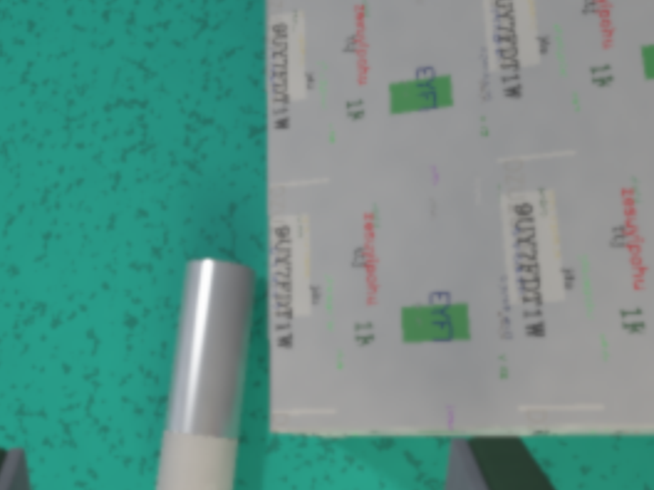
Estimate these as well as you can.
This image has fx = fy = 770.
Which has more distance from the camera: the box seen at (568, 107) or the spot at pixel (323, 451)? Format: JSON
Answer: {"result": "spot at pixel (323, 451)"}
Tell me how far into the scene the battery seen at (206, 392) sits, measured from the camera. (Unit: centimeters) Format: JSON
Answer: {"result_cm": 20.7}
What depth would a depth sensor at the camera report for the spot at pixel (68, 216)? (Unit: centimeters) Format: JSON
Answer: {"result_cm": 25.4}
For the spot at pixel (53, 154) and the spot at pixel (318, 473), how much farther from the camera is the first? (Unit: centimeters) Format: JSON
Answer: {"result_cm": 4.6}
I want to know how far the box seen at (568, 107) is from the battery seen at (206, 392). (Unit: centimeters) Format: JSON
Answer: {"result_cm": 11.4}
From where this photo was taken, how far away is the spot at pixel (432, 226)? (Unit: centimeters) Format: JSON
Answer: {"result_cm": 16.9}
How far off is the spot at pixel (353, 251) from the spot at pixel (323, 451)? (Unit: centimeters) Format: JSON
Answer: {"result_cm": 7.2}
